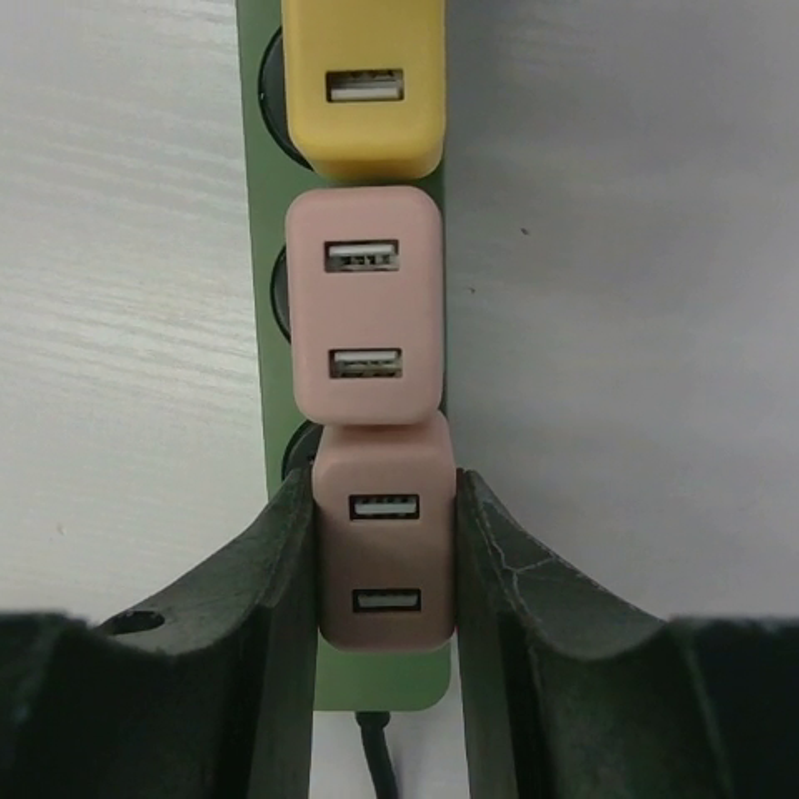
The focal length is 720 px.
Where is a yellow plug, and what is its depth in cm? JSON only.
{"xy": [362, 45], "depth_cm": 11.2}
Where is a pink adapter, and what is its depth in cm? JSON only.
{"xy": [362, 232], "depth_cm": 11.7}
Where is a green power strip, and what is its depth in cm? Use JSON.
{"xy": [362, 681], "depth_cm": 18.1}
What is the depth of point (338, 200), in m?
0.12
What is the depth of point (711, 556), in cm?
20.6
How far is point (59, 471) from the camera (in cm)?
21.4
